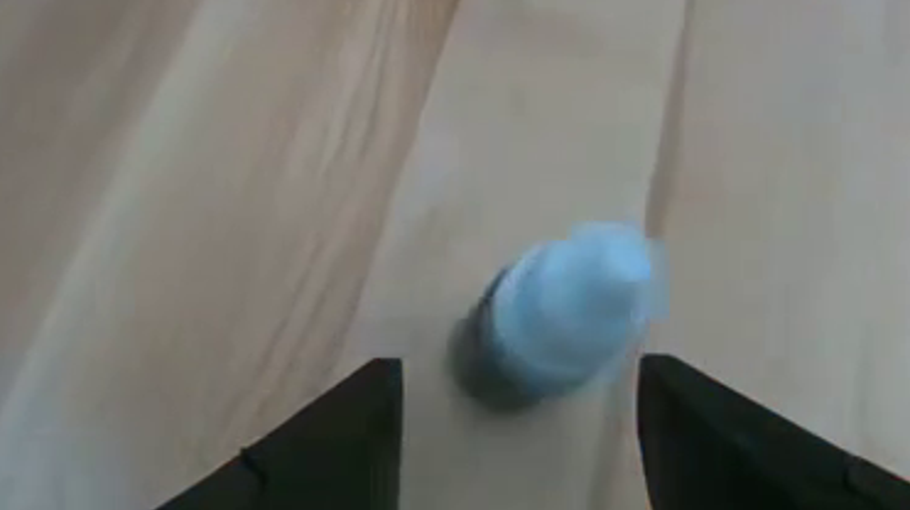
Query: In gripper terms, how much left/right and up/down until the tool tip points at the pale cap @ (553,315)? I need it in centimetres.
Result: 0.4cm to the right / 1.0cm up
